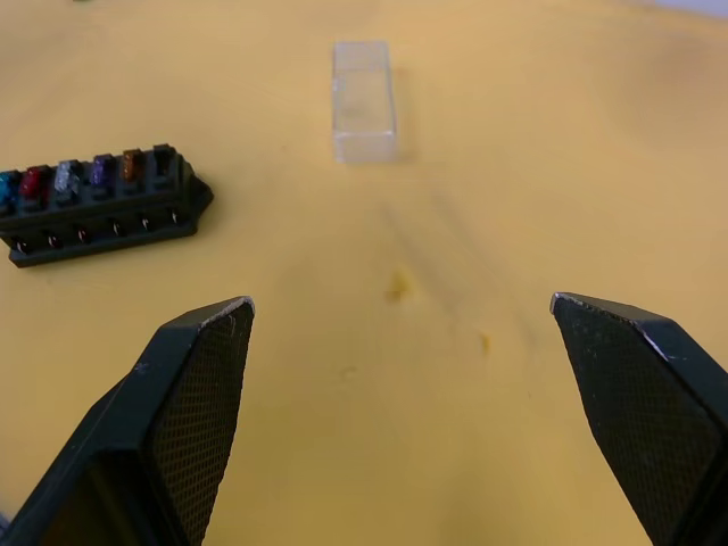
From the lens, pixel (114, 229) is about 0.184 meters away.
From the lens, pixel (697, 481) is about 0.060 meters away.
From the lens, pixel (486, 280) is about 0.184 meters away.
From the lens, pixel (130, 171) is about 0.180 meters away.
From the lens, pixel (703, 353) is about 0.067 meters away.
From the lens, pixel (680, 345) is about 0.069 meters away.
